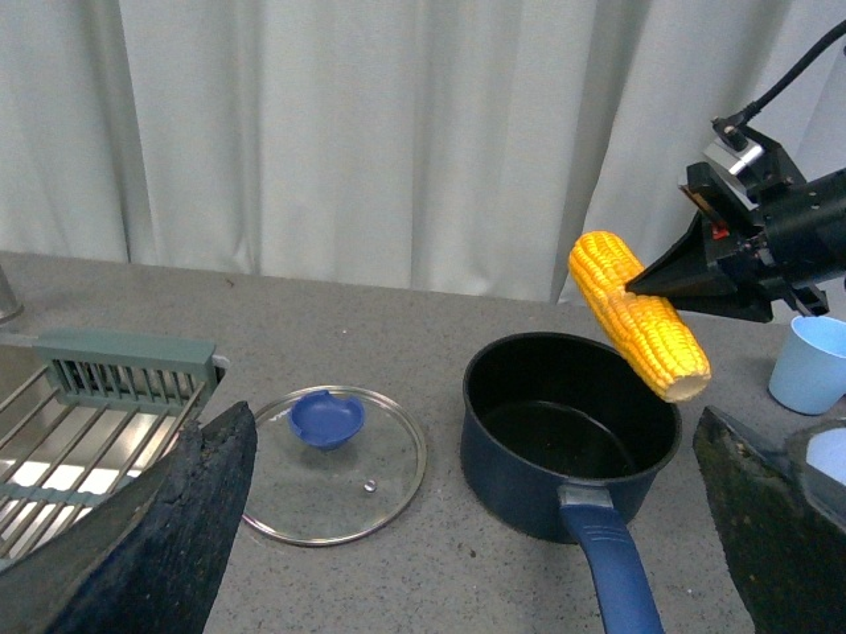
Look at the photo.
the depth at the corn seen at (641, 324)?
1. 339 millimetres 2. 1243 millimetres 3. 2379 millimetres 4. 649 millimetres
1.
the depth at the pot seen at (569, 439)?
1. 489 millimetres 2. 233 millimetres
1.
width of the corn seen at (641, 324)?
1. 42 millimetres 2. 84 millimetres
1.
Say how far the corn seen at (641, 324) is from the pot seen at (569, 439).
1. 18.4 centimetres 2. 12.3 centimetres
1.
